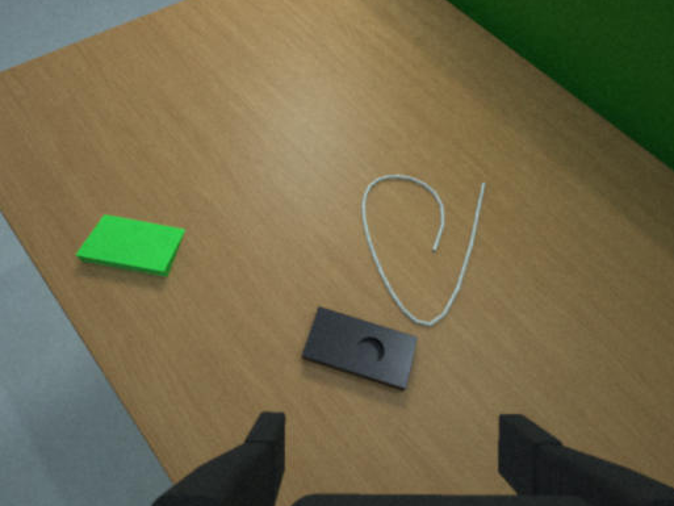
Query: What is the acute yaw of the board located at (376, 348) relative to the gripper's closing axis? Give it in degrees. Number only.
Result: 16
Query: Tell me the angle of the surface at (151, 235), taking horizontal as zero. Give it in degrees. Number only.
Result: 13
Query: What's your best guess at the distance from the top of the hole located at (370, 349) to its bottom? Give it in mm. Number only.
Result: 12
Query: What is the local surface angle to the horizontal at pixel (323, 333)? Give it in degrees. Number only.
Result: 0
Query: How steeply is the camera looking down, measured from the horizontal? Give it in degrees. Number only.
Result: 61
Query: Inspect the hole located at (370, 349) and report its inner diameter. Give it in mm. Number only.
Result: 27
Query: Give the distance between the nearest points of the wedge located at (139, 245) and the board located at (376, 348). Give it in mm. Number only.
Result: 163
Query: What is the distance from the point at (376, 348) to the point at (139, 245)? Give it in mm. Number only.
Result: 274
